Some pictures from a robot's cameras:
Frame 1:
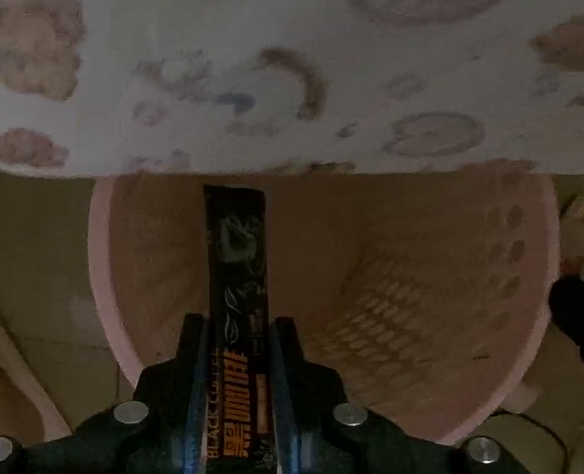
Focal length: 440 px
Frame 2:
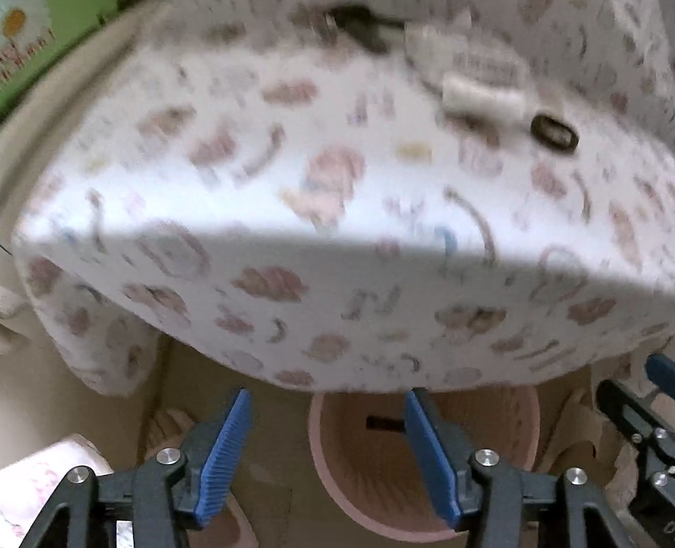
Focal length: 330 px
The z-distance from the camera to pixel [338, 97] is 164 millimeters.
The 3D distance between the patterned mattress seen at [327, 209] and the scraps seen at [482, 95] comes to 113 millimeters.
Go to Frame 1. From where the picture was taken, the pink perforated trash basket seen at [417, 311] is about 321 millimeters away.
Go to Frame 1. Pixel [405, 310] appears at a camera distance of 333 millimeters.
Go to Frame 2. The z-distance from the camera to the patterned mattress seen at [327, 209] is 124 millimeters.
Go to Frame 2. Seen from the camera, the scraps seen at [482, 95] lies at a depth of 147 millimeters.
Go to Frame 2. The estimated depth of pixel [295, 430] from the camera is 463 millimeters.
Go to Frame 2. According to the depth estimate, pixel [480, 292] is 136 millimeters from the camera.
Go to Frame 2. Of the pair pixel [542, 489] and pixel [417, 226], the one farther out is pixel [417, 226].
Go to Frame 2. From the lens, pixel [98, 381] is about 240 millimeters away.
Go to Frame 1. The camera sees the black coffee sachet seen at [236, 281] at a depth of 130 millimeters.
